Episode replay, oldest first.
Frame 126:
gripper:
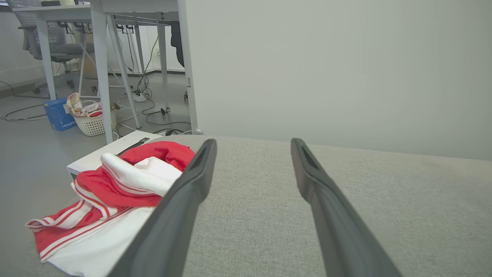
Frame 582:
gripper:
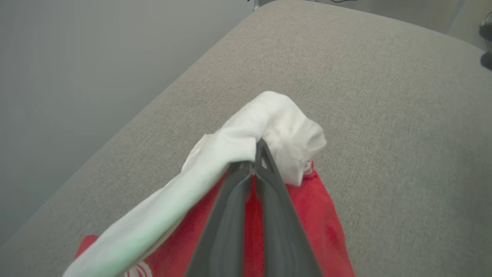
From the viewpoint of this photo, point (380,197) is 18.3 cm away.
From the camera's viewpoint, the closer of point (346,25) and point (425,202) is point (425,202).
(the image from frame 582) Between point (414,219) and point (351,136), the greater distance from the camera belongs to point (351,136).
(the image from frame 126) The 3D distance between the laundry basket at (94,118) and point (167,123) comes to 44.5 cm.
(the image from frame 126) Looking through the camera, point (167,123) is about 141.1 cm away.
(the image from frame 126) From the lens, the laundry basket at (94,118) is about 116.3 cm away.
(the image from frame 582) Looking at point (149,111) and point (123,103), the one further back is point (123,103).
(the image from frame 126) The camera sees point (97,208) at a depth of 25.8 cm.
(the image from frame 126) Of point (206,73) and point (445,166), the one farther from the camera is point (206,73).
